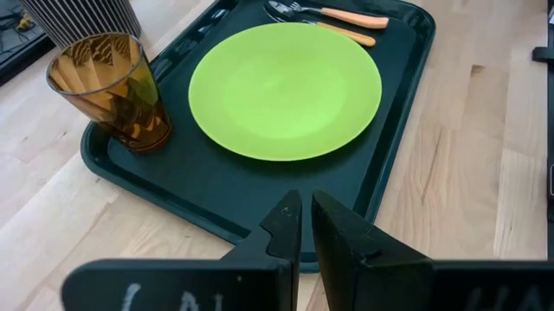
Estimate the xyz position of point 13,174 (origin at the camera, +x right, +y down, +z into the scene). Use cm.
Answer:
(-32.8, 1.9, 34.1)

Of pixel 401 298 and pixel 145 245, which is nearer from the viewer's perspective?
pixel 401 298

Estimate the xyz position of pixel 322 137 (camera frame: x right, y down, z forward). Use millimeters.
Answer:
(50, -24, 326)

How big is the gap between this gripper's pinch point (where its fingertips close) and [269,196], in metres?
0.195

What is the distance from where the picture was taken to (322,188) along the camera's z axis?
302 millimetres

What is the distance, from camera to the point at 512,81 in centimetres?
37.6

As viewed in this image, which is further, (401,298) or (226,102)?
(226,102)

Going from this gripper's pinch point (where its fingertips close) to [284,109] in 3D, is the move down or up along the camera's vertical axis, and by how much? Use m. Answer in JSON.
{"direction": "up", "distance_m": 0.082}

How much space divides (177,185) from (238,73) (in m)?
0.178

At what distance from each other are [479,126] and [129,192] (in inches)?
16.79

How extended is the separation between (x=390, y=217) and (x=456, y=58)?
0.926ft

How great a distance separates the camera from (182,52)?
438mm

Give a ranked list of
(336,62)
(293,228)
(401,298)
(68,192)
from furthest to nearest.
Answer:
(336,62)
(68,192)
(293,228)
(401,298)

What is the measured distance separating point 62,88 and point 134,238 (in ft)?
0.543

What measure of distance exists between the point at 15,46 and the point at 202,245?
0.473 metres

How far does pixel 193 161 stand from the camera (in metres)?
0.332

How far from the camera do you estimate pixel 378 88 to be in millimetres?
351

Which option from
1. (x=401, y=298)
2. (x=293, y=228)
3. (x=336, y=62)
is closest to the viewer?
(x=401, y=298)

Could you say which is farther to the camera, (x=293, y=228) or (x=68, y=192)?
(x=68, y=192)

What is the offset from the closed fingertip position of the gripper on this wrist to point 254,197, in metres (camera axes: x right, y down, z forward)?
(-0.036, 0.023, 0.194)

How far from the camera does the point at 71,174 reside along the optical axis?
340 millimetres

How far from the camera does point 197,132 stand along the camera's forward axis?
13.97 inches

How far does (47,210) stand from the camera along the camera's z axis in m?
0.314

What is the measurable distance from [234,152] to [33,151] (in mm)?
272

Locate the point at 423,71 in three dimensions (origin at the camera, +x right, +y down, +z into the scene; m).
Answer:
(0.203, -0.123, 0.391)

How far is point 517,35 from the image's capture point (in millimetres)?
425

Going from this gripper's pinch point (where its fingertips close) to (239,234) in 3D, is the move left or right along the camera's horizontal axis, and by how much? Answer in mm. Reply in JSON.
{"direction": "left", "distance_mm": 50}
